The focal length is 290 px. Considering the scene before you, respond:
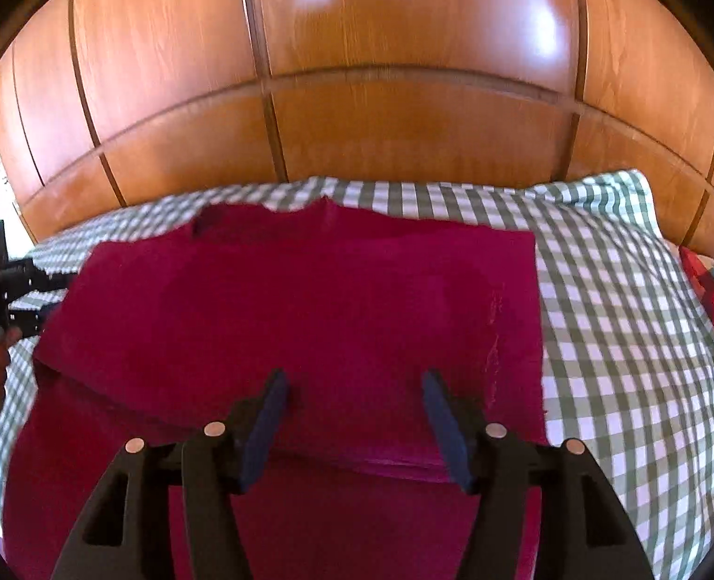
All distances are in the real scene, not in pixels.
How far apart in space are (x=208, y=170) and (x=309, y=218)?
0.274 m

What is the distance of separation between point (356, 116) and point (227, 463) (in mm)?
365

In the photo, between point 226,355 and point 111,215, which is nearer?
point 226,355

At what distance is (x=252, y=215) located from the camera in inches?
9.51

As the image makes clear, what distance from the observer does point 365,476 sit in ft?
0.366

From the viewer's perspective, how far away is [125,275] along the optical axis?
177 mm

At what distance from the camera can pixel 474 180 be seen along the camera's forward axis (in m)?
0.343

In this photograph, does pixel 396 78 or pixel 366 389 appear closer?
pixel 366 389

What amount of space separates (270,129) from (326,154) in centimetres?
8.7

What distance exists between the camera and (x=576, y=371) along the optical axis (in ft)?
0.472

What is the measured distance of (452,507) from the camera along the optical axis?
0.098 m

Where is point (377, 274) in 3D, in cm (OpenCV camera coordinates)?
(1.2, -0.9, 16.8)

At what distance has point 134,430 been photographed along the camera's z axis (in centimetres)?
11.0

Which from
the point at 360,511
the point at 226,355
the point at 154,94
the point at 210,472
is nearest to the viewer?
the point at 210,472

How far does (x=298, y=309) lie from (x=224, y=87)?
1.131ft

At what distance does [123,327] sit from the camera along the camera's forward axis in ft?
0.479

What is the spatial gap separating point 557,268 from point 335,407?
217mm

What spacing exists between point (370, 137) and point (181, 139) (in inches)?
11.12

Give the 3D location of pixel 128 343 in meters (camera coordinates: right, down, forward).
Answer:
(-0.145, 0.032, 0.139)

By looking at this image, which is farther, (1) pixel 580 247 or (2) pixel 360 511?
(1) pixel 580 247

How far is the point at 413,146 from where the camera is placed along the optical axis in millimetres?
330

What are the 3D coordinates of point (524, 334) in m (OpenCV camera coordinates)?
(0.094, 0.024, 0.141)

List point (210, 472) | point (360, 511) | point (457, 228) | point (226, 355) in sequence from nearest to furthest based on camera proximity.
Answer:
point (210, 472) → point (360, 511) → point (226, 355) → point (457, 228)
